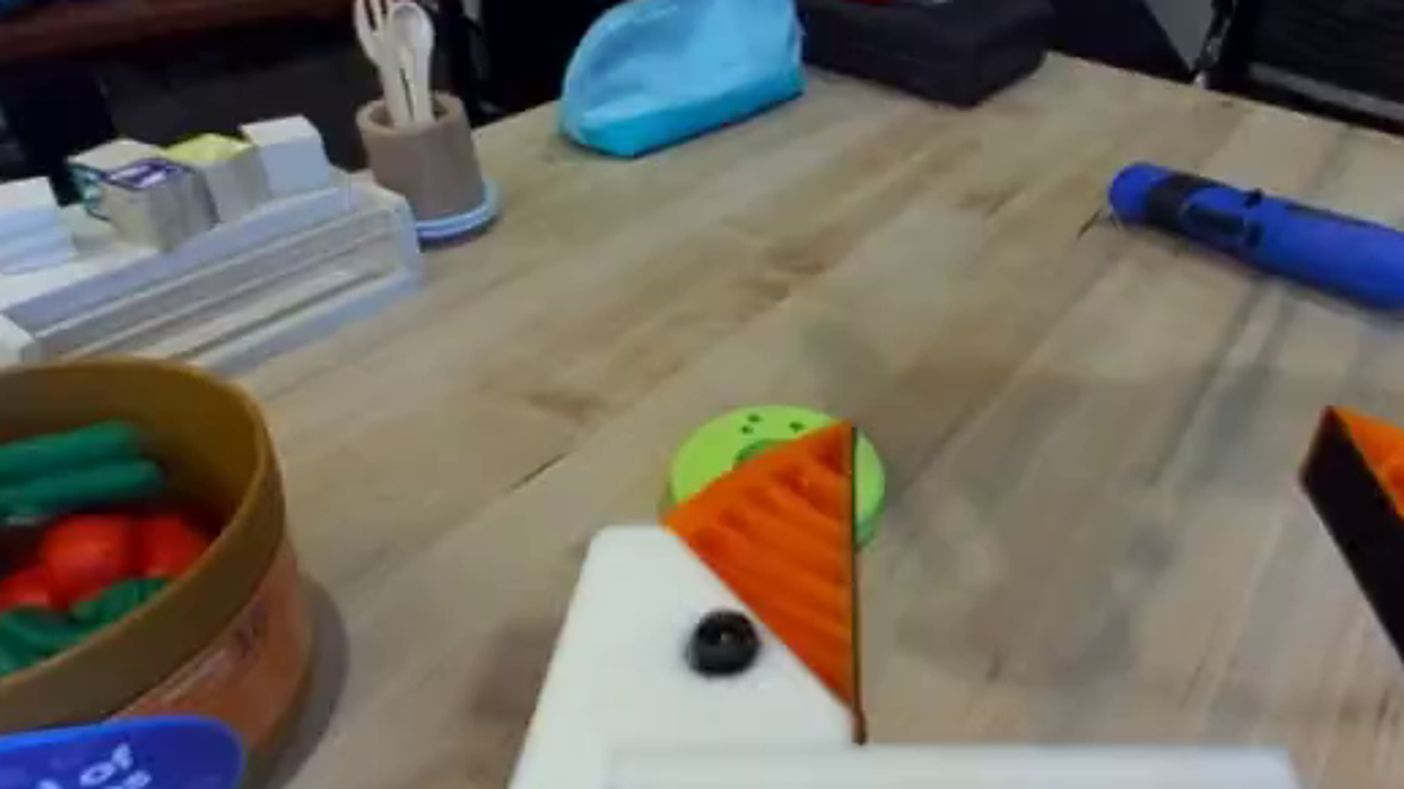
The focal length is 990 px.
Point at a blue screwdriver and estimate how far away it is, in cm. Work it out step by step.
Location: (1337, 254)
Edges: (1285, 275), (1307, 207)
Size in pixels = sqrt((1307 - 1285)^2 + (275 - 207)^2) = 71 px
Real size: about 4.1 cm
Distance = focal length * real size / size in pixels = 990 * 4.1 / 71 = 57.2 cm
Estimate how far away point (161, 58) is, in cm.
135.9
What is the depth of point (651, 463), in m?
0.438
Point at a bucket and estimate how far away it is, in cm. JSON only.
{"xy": [134, 733], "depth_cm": 24.4}
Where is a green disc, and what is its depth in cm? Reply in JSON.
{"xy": [746, 431], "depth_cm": 43.2}
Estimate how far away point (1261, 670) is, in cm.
36.7
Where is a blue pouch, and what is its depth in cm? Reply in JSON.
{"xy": [692, 53], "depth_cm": 71.9}
